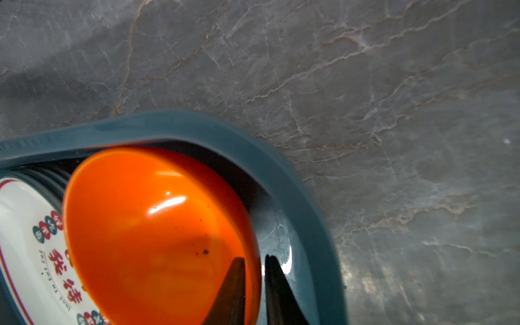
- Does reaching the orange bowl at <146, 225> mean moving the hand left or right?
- Left.
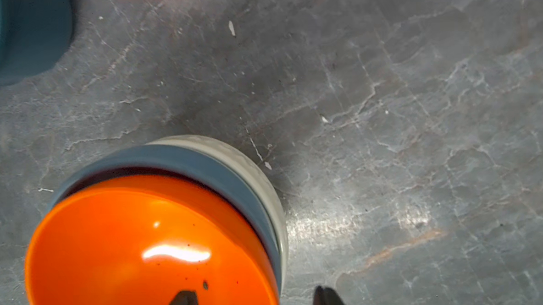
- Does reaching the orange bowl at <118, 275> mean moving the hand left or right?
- Left.
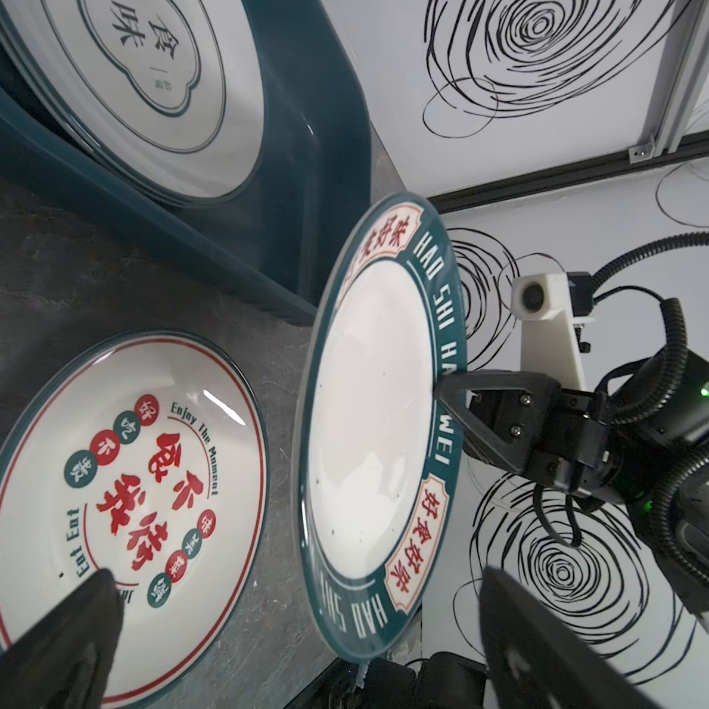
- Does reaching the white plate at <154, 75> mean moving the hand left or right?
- Left.
